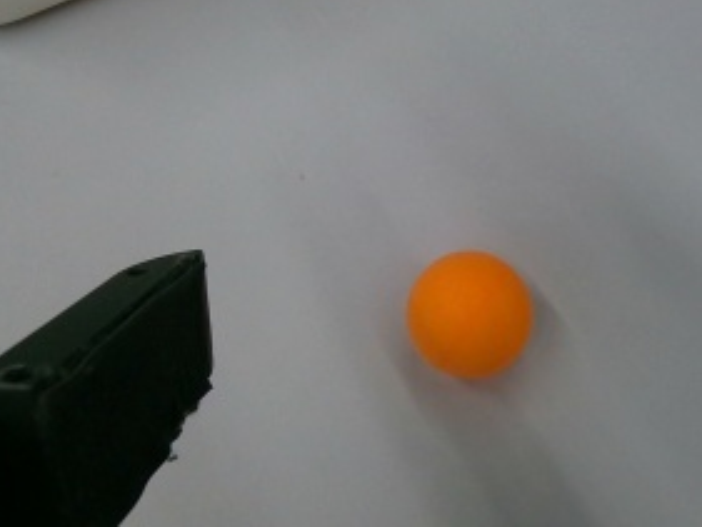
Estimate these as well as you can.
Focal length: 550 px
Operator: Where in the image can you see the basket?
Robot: No basket in view, so I can't say.
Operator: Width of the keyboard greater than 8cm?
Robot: I can't tell, because I don't see any keyboard.
